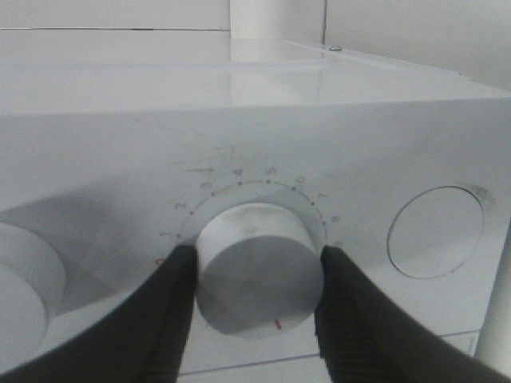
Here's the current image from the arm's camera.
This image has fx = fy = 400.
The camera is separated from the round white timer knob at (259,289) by 0.108 m.
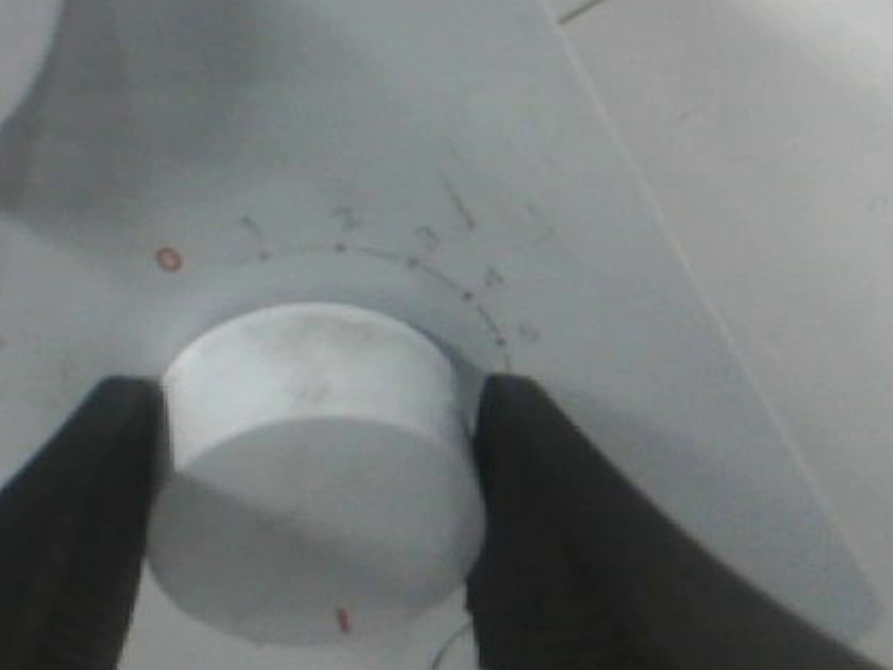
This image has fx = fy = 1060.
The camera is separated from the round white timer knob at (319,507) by 0.105 m.
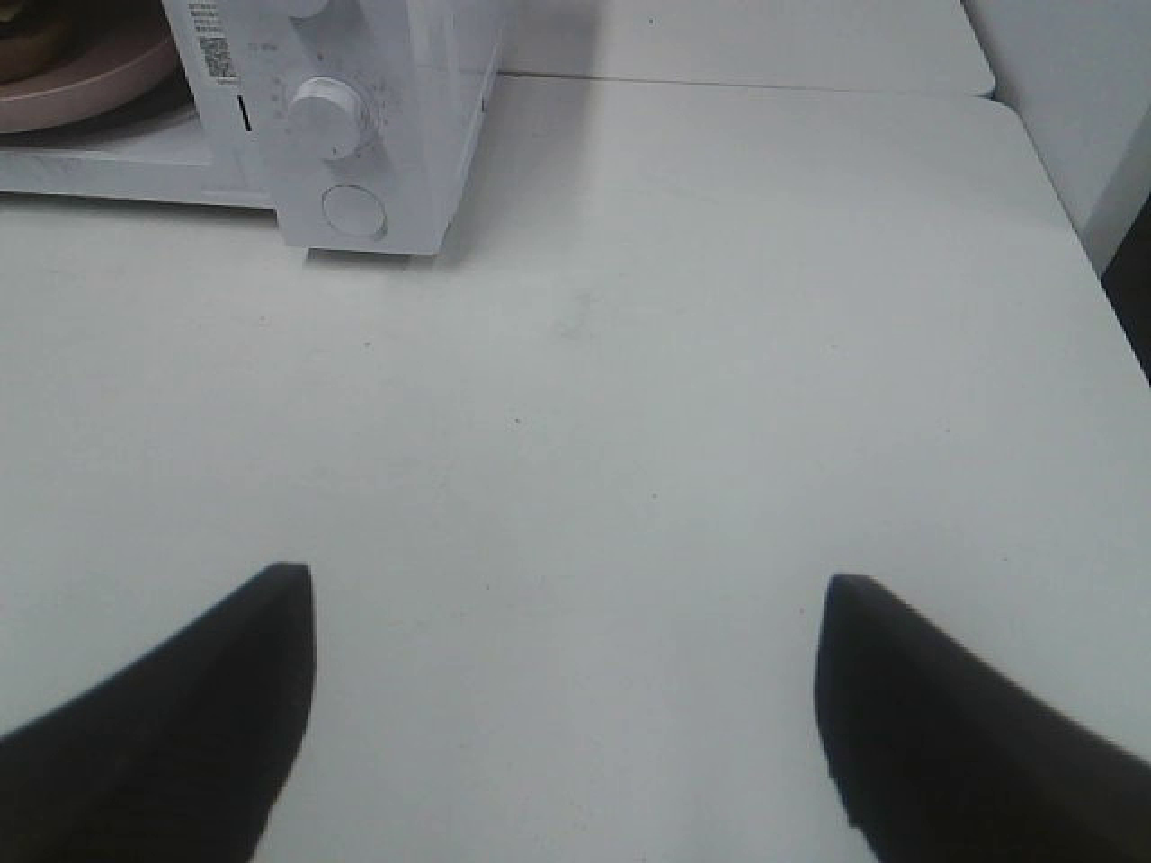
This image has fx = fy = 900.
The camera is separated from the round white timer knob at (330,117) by 0.446 m.
